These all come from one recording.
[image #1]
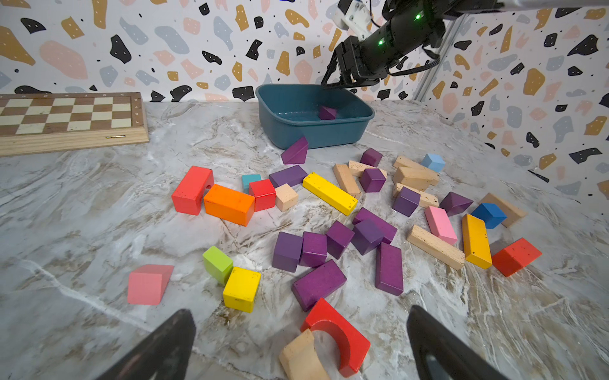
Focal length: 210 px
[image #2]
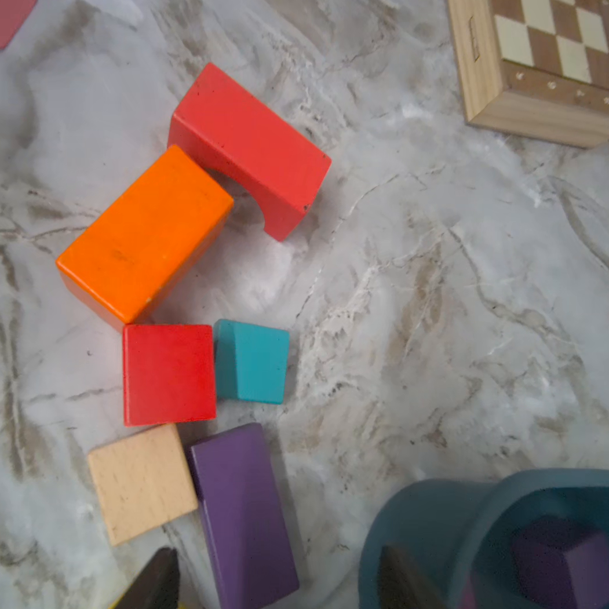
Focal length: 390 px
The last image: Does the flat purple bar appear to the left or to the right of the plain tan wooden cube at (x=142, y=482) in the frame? right
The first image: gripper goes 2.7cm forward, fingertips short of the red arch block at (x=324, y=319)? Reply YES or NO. YES
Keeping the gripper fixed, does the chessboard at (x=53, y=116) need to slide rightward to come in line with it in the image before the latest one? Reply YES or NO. YES
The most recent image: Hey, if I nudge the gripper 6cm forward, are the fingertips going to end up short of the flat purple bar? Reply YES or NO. NO
